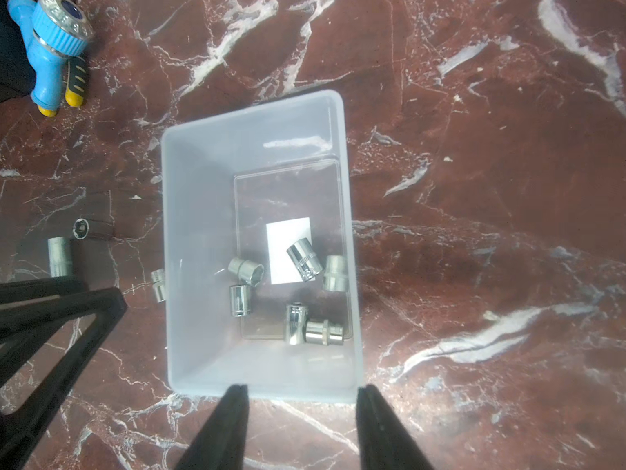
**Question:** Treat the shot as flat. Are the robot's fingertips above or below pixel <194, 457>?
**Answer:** Above

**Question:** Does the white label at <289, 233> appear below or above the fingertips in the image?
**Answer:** Above

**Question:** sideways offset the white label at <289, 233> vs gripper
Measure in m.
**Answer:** Left by 0.010 meters

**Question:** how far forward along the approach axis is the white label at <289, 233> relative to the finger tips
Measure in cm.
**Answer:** 13.3 centimeters

